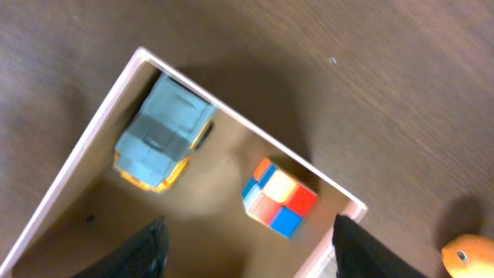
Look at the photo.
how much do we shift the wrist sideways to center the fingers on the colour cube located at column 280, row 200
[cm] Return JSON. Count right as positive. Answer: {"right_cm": 3.2}
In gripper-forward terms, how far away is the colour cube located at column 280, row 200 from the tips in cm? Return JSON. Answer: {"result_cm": 11.1}
